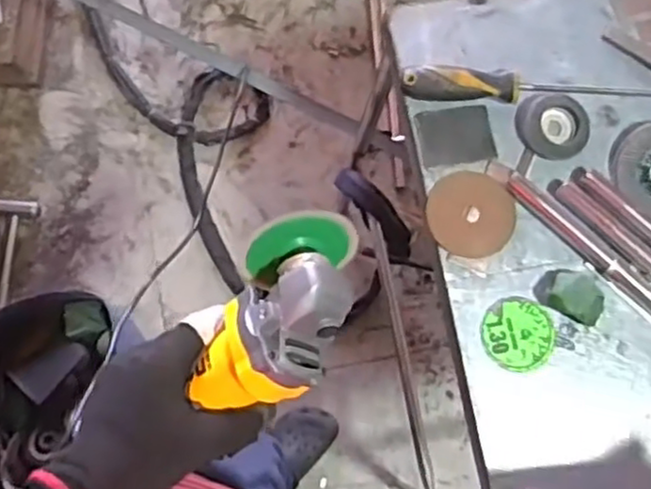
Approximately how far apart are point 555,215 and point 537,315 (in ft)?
0.313

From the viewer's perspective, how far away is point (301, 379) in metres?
0.516

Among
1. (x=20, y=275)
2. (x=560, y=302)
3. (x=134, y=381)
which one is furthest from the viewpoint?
(x=20, y=275)

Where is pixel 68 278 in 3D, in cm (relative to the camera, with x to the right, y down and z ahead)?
(-55.8, 7.1, 156.2)

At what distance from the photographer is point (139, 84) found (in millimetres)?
1653

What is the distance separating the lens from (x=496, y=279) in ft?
2.218

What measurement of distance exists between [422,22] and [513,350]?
339 millimetres

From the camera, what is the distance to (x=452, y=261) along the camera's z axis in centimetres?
67.8

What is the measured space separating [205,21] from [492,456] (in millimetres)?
1346

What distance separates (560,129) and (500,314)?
0.194m

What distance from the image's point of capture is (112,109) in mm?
1651

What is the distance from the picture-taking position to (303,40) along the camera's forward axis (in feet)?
5.598

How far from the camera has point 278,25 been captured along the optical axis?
5.627ft

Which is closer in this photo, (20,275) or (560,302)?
(560,302)

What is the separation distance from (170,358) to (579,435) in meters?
0.382

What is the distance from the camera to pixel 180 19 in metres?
1.666

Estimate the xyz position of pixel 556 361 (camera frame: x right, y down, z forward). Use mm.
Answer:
(213, 107, 663)

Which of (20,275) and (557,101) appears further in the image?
(20,275)

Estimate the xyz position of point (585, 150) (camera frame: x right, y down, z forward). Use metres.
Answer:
(0.256, -0.093, 0.699)

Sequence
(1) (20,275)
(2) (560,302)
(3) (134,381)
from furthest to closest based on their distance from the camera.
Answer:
(1) (20,275) → (2) (560,302) → (3) (134,381)

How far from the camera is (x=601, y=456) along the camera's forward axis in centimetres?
65.6

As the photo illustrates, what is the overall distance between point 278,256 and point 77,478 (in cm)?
20.4

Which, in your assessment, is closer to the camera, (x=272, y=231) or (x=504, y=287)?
(x=272, y=231)
